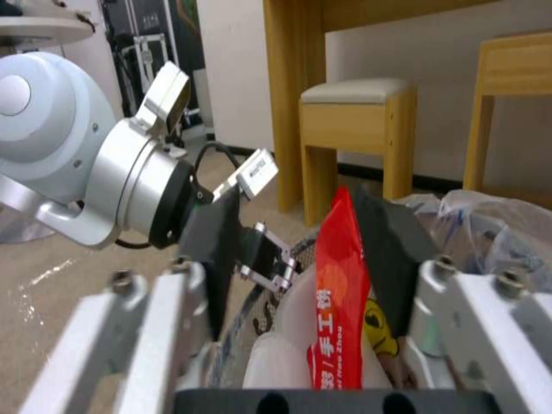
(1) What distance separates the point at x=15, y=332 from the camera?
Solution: Depth: 96.4 cm.
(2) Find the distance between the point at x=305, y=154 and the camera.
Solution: Roughly 107.7 cm from the viewpoint.
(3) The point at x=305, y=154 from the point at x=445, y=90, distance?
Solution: Around 63.7 cm, point to point.
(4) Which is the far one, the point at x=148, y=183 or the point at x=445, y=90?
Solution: The point at x=445, y=90 is the farther one.
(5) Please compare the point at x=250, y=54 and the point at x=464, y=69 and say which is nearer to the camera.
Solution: The point at x=464, y=69 is the nearer one.
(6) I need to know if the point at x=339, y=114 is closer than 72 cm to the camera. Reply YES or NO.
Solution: NO.
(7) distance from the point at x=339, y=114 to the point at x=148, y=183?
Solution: approx 80.1 cm
